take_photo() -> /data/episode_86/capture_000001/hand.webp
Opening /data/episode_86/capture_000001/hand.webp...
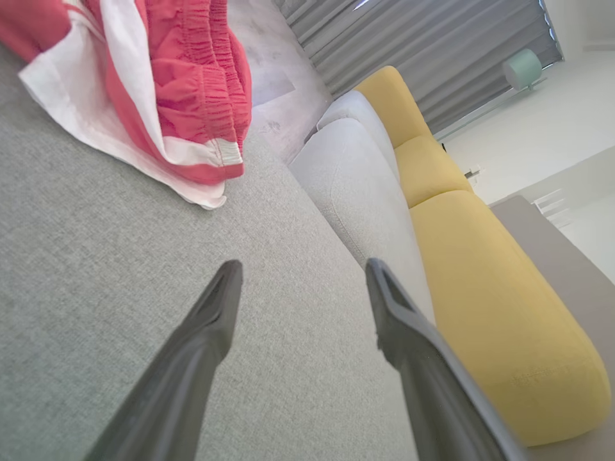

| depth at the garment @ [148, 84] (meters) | 0.174 |
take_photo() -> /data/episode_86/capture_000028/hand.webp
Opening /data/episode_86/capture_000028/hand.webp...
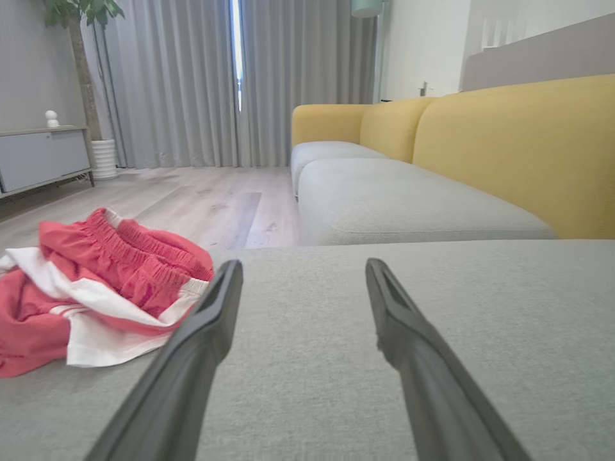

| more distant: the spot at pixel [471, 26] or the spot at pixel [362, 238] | spot at pixel [471, 26] |
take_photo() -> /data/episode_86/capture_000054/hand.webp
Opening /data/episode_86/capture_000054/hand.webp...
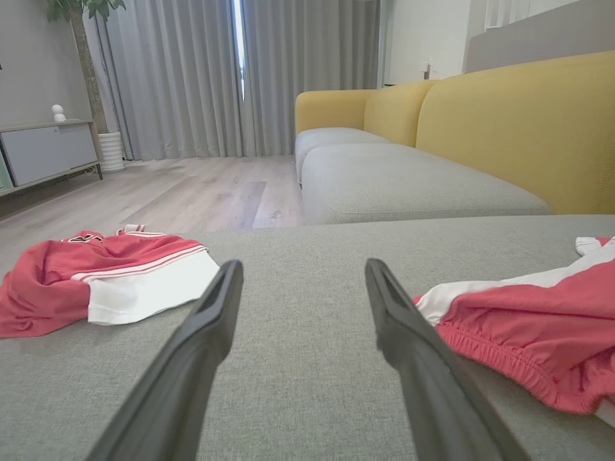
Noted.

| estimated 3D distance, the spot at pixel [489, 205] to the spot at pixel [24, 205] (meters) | 2.648 |
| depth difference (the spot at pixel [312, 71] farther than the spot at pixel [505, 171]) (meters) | 2.499 |
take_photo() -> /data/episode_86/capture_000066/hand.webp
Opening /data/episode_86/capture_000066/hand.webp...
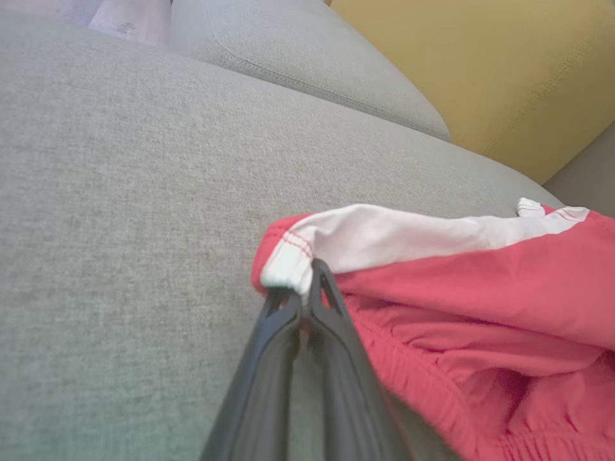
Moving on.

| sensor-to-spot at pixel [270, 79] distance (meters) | 0.482 |
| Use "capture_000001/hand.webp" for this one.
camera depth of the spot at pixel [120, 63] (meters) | 0.166 |
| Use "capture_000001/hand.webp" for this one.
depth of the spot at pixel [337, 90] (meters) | 3.411 |
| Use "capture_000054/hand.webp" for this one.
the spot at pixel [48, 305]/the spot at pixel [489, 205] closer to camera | spot at pixel [48, 305] |
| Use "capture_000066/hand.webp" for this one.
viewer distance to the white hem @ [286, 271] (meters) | 0.092 |
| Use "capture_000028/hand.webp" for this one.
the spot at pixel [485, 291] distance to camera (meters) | 0.339 |
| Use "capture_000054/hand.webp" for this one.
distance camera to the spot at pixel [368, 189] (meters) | 0.788 |
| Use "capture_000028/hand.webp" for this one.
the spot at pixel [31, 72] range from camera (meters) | 2.352 |
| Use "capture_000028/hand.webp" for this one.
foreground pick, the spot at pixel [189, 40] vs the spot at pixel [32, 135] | spot at pixel [32, 135] |
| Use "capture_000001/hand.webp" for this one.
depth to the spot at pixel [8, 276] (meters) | 0.117 |
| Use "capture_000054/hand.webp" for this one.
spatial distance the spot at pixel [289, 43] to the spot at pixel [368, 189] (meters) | 3.191 |
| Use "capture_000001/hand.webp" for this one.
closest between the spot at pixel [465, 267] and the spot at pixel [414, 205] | spot at pixel [465, 267] |
